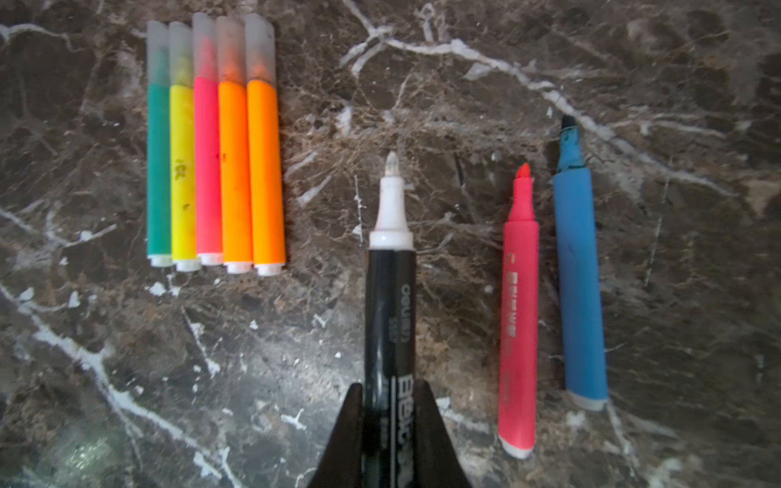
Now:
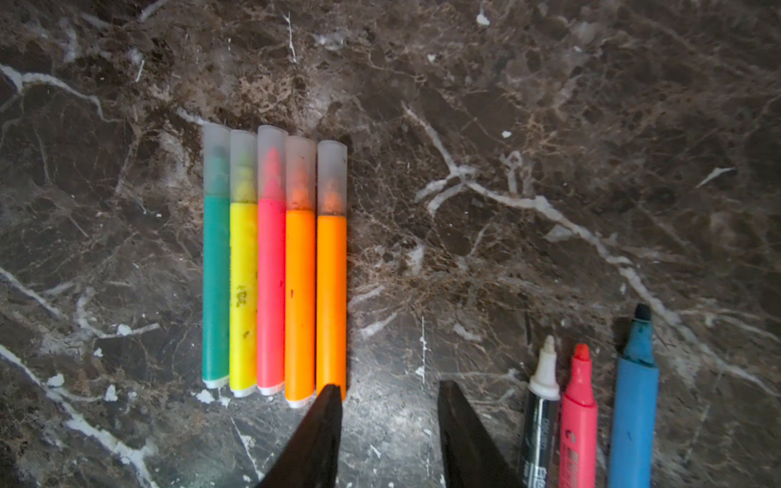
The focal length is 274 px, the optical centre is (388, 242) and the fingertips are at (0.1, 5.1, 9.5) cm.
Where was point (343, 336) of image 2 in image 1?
[278, 199]
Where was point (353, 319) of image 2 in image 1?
[290, 189]
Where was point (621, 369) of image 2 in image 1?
[556, 187]
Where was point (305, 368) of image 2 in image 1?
[241, 232]
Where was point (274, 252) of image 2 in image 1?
[208, 125]
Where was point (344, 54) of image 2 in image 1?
out of view
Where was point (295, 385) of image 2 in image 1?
[230, 247]
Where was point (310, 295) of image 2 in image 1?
[243, 160]
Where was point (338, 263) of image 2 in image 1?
[268, 125]
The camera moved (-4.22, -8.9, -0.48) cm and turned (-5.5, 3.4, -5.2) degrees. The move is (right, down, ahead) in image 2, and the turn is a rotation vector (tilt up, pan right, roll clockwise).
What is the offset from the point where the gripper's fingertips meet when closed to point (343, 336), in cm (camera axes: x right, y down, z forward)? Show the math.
Same point in image 1: (278, 199)
Lens distortion: small
Corrected for the turn = (278, 199) rotated by (5.5, -3.4, 5.2) degrees = (262, 159)
Parallax in y = 159 − 336 = -177 px
Pixels from centre = 159 − 242 = -83 px
Depth = (focal length × move down − pixels from centre × move ahead) ÷ parallax = (274 × (-8.9) − (-83) × (-0.48)) ÷ (-177) = (-2438.6 − 39.84) ÷ (-177) = -2478.44 ÷ (-177) = 14.0 cm
Right of the camera ≈ -2.3 cm
Down from the camera ≈ 4.5 cm
Offset = (right, down, depth) − fingertips = (-2.3, 4.5, 14.0) − (0.1, 5.1, 9.5) = (-2.4, -0.6, 4.5) cm
If I closed now, would that point be between the fingertips? no
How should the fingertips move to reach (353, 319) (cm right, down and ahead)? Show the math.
Same point in image 1: (290, 189)
Lens distortion: small
Corrected for the turn = (290, 189) rotated by (5.5, -3.4, 5.2) degrees = (275, 150)
Parallax in y = 150 − 319 = -169 px
Pixels from centre = 150 − 242 = -92 px
Depth = (focal length × move down − pixels from centre × move ahead) ÷ parallax = (274 × (-8.9) − (-92) × (-0.48)) ÷ (-169) = (-2438.6 − 44.16) ÷ (-169) = -2482.76 ÷ (-169) = 14.7 cm
Right of the camera ≈ -1.9 cm
Down from the camera ≈ 3.8 cm
Offset = (right, down, depth) − fingertips = (-1.9, 3.8, 14.7) − (0.1, 5.1, 9.5) = (-2.0, -1.3, 5.2) cm
If I closed now, would that point be between the fingertips? no
